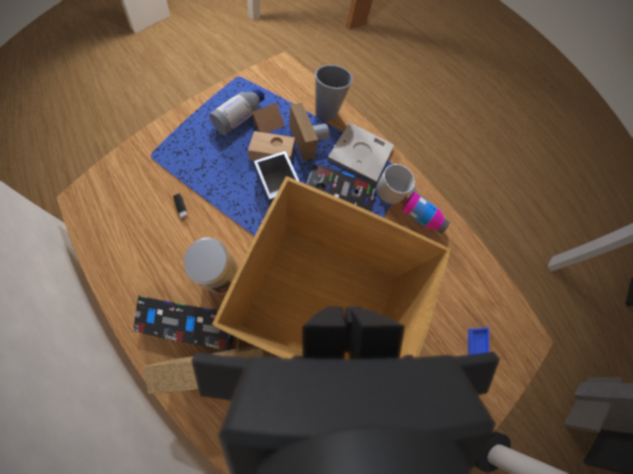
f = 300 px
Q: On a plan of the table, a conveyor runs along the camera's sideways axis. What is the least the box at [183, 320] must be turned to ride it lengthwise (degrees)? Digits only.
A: 5
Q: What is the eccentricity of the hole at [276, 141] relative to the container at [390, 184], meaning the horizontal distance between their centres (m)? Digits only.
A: 0.242
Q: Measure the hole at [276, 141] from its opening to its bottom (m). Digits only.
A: 0.007
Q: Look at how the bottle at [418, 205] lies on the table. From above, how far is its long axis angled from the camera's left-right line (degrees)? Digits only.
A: 34
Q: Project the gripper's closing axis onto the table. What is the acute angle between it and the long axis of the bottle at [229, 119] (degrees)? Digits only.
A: 49
